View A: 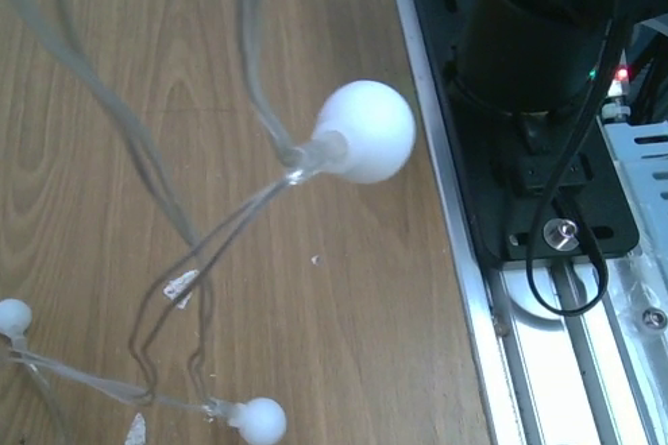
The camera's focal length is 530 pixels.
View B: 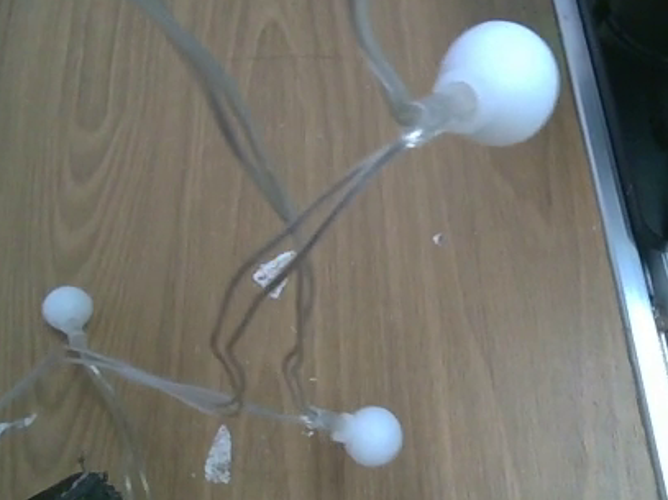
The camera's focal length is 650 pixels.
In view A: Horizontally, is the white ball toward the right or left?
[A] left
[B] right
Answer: [A] left
